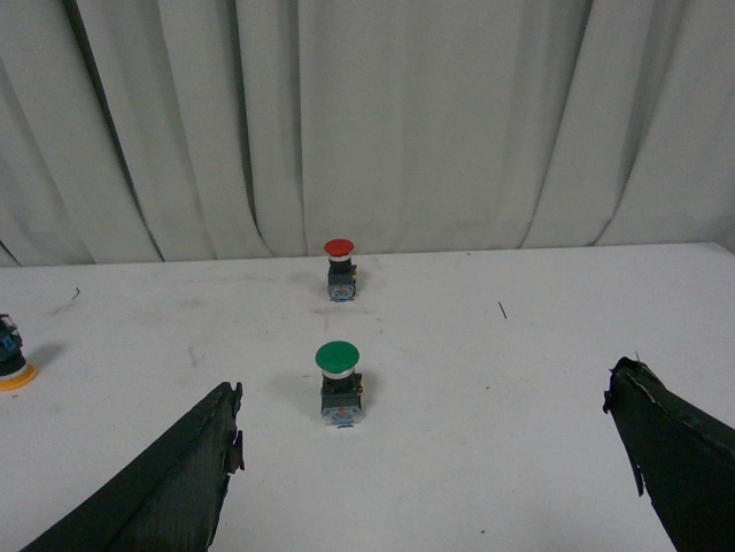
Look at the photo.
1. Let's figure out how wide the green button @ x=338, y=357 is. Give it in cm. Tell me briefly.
About 3.6 cm.
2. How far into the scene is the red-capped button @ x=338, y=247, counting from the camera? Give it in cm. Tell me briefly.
It's roughly 57.6 cm from the lens.
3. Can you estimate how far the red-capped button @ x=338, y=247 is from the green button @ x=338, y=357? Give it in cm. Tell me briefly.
Close to 21.1 cm.
